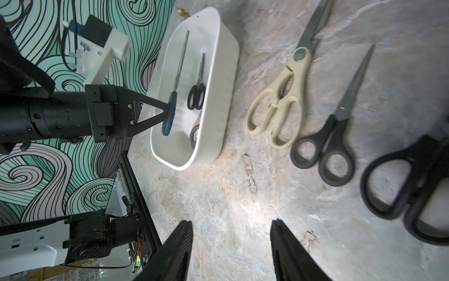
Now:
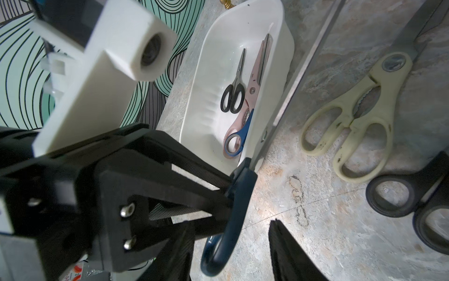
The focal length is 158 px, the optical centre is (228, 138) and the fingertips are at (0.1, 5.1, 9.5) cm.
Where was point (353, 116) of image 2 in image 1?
[278, 98]
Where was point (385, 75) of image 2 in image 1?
[296, 64]
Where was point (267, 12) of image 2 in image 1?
[212, 21]
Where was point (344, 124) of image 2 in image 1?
[273, 104]
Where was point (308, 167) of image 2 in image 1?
[254, 144]
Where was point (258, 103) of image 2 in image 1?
[206, 95]
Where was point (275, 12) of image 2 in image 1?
[217, 20]
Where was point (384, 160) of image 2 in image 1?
[299, 127]
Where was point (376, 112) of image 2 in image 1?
[292, 92]
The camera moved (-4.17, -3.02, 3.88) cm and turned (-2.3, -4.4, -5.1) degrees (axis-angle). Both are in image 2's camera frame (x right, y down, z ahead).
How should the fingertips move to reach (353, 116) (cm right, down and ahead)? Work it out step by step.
Match in image 1: (278, 98)
Lens distortion: small
Without the rotation = (278, 98) rotated by (2.3, 4.4, 5.1) degrees = (296, 95)
Parallax in x = 296 - 353 = -57 px
Pixels from centre = 296 - 228 = 68 px
Depth = (focal length × move right - pixels from centre × move ahead) / parallax = (158 × (-4.17) - 68 × 3.88) / (-57) = (-658.86 - 263.84) / (-57) = -922.7 / (-57) = 16.2 cm
Right of the camera ≈ 12.9 cm
Down from the camera ≈ -2.1 cm
Offset = (right, down, depth) - fingertips = (12.9, -2.1, 16.2) - (0.1, 5.1, 9.5) = (12.8, -7.2, 6.7) cm
Between the fingers? no
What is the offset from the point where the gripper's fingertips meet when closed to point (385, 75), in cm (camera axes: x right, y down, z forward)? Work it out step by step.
Match in image 1: (296, 64)
Lens distortion: small
Without the rotation = (296, 64) rotated by (2.3, 4.4, 5.1) degrees = (320, 60)
Parallax in x = 320 - 385 = -65 px
Pixels from centre = 320 - 228 = 92 px
Depth = (focal length × move right - pixels from centre × move ahead) / parallax = (158 × (-4.17) - 92 × 3.88) / (-65) = (-658.86 - 356.96) / (-65) = -1015.82 / (-65) = 15.6 cm
Right of the camera ≈ 15.7 cm
Down from the camera ≈ -5.9 cm
Offset = (right, down, depth) - fingertips = (15.7, -5.9, 15.6) - (0.1, 5.1, 9.5) = (15.6, -11.0, 6.1) cm
Between the fingers? no
